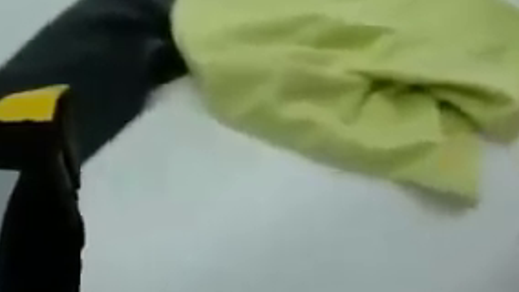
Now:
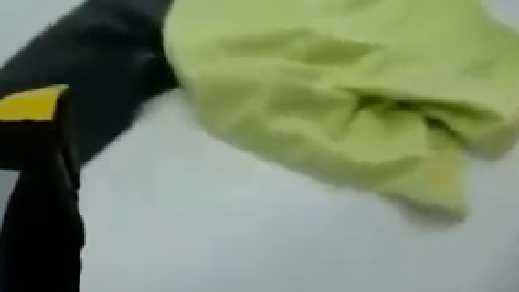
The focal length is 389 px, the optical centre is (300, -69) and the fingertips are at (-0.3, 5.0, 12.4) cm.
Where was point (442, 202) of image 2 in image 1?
[455, 188]
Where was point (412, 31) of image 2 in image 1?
[421, 14]
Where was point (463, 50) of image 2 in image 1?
[473, 32]
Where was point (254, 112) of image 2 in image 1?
[265, 99]
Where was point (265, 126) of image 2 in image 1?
[276, 113]
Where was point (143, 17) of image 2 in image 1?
[151, 3]
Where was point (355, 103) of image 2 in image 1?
[367, 86]
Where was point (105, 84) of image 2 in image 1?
[114, 75]
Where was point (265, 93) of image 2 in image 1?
[276, 81]
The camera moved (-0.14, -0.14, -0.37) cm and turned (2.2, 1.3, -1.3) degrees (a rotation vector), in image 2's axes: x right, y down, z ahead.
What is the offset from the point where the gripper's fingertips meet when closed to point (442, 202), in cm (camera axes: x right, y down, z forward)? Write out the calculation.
Same point in image 1: (455, 188)
Lens distortion: too large to triangulate
Depth by eye ≈ 19.6 cm
Right of the camera ≈ 9.3 cm
Down from the camera ≈ 17.8 cm
From the fingertips = (right, down, depth) − fingertips = (9.3, 17.8, 19.6) − (-0.3, 5.0, 12.4) = (9.6, 12.8, 7.2) cm
Between the fingers? no
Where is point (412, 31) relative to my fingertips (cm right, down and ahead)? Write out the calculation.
Same point in image 1: (421, 14)
Lens distortion: small
Without the rotation = (421, 14) rotated by (-2.2, -1.3, 1.3) degrees = (410, 32)
Parallax in x = 410 − 412 = -2 px, too small to triangulate
Depth by eye ≈ 36.0 cm
Right of the camera ≈ 10.9 cm
Down from the camera ≈ 9.8 cm
From the fingertips = (right, down, depth) − fingertips = (10.9, 9.8, 36.0) − (-0.3, 5.0, 12.4) = (11.2, 4.8, 23.6) cm
Between the fingers? no
